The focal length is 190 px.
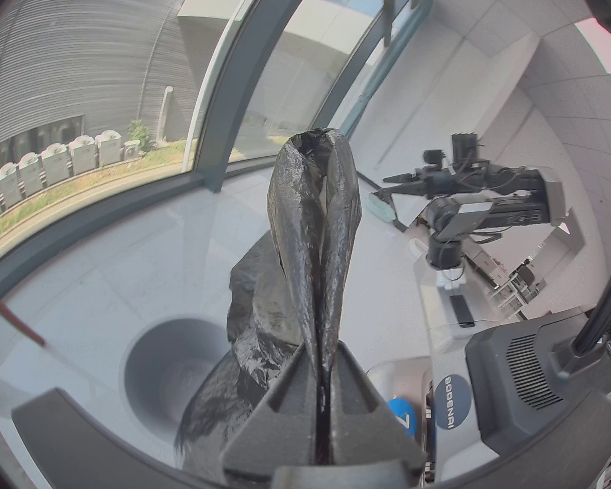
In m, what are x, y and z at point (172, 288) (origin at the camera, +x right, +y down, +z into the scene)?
(-0.417, 0.138, 0.533)

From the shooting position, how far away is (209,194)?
3.098 feet

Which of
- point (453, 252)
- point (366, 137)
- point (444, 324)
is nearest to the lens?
point (444, 324)

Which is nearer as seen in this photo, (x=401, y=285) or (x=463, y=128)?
(x=401, y=285)

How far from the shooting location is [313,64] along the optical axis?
44.74 inches

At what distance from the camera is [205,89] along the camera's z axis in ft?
2.12

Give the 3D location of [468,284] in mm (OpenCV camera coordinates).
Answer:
(364, 91, 347)

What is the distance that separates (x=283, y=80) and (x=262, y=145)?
50.2 centimetres

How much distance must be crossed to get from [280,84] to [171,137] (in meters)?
0.80

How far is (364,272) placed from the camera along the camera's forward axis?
3.588 ft

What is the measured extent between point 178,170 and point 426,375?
1271 mm

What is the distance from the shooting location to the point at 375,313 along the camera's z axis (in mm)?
879

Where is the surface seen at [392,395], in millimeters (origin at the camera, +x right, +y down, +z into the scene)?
(194, 351, 351)

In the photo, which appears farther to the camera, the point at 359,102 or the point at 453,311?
the point at 359,102

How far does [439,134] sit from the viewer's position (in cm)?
201.9

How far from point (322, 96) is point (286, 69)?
81.5cm

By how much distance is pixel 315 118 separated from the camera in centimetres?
186.5

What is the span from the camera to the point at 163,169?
75.2 centimetres

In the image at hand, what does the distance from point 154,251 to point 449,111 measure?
3.18 metres

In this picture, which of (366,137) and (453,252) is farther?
(366,137)

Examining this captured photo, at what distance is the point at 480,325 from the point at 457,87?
296.6 centimetres

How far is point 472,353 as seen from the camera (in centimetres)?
18.6

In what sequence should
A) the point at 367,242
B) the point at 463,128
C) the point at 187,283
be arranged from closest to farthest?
1. the point at 187,283
2. the point at 367,242
3. the point at 463,128
